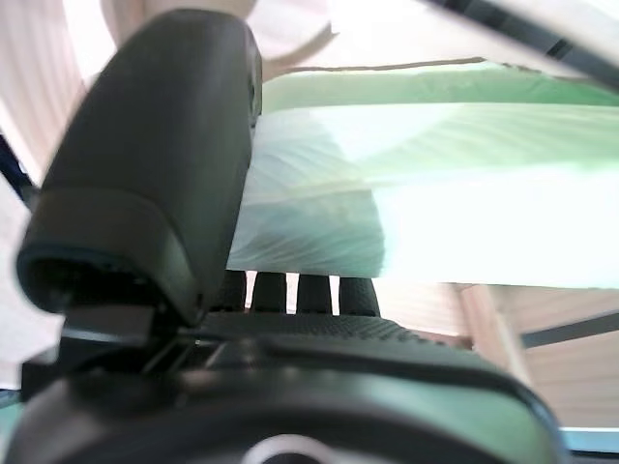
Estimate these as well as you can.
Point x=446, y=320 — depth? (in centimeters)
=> Roughly 30.1 cm from the viewpoint.
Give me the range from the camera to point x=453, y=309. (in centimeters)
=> Its depth is about 30.2 cm.
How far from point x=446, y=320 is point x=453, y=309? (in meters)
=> That's roughly 0.013 m.
